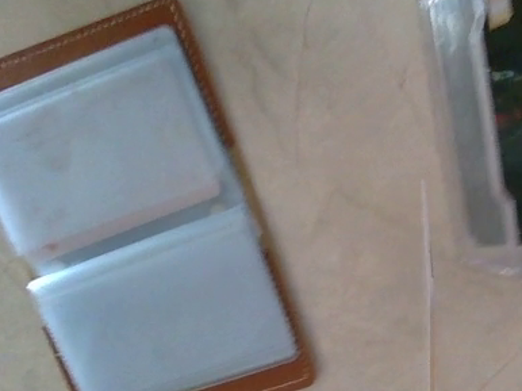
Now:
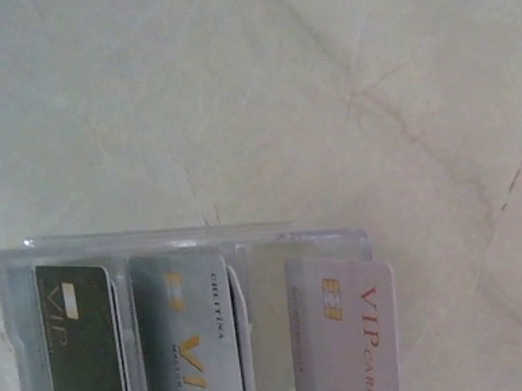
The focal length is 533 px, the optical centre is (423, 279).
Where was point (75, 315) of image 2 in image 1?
[503, 20]
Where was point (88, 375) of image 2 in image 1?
[521, 75]
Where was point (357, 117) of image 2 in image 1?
out of view
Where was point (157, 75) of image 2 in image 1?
out of view
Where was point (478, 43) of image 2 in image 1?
out of view
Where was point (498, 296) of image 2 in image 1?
out of view
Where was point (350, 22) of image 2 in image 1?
out of view
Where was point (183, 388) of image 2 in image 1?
out of view
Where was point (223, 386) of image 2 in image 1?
out of view
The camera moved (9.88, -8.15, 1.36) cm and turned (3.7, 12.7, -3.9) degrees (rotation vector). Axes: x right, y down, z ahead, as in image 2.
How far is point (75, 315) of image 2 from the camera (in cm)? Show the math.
Same point in image 1: (503, 20)
Lens distortion: small
With the camera's turn undone = (503, 20) rotated by (-3.7, -12.7, 3.9) degrees = (399, 66)
Parallax in x = 399 - 75 = 324 px
Pixels from centre = 399 - 423 = -24 px
Depth = (focal length · move right - pixels from centre · move ahead) / parallax = (533 · 9.88 - (-24) · 1.36) / 324 = (5266.04 - (-32.64)) / 324 = 5298.68 / 324 = 16.4 cm
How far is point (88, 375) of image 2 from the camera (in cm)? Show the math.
Same point in image 1: (521, 75)
Lens distortion: small
With the camera's turn undone = (521, 75) rotated by (-3.7, -12.7, 3.9) degrees = (413, 120)
Parallax in x = 413 - 88 = 325 px
Pixels from centre = 413 - 423 = -10 px
Depth = (focal length · move right - pixels from centre · move ahead) / parallax = (533 · 9.88 - (-10) · 1.36) / 325 = (5266.04 - (-13.6)) / 325 = 5279.64 / 325 = 16.2 cm
